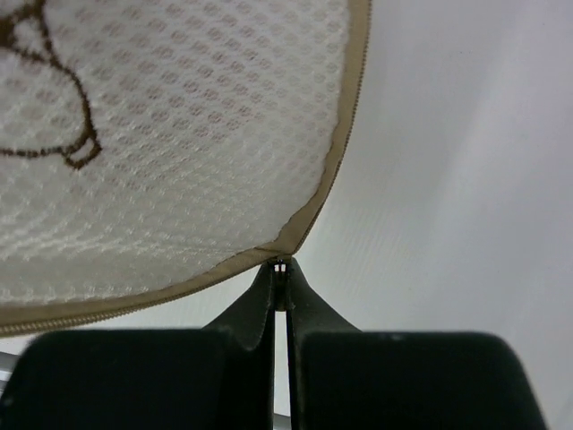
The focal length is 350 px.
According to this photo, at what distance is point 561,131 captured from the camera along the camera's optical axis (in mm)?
261

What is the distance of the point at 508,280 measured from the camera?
28.7cm

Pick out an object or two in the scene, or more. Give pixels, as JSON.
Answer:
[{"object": "bag", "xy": [179, 134]}]

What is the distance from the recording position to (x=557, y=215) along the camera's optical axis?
0.277 m

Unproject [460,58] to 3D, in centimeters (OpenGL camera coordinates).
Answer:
(12.4, 11.1, -24.4)

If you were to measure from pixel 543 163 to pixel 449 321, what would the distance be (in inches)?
5.69

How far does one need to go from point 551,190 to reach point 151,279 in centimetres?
30.5

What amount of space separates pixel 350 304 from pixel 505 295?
132 mm

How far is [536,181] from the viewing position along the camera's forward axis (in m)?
0.269

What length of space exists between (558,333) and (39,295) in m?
0.378

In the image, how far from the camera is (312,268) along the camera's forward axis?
27.2 centimetres

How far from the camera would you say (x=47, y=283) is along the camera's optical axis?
3.28 inches

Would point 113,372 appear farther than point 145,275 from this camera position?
No

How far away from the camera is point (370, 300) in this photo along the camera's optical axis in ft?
0.925

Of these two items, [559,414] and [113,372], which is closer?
[113,372]

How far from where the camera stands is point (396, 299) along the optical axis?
0.283 meters

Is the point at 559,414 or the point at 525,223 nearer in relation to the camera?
the point at 525,223

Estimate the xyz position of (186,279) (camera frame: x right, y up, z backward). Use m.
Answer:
(-0.028, -0.018, -0.101)
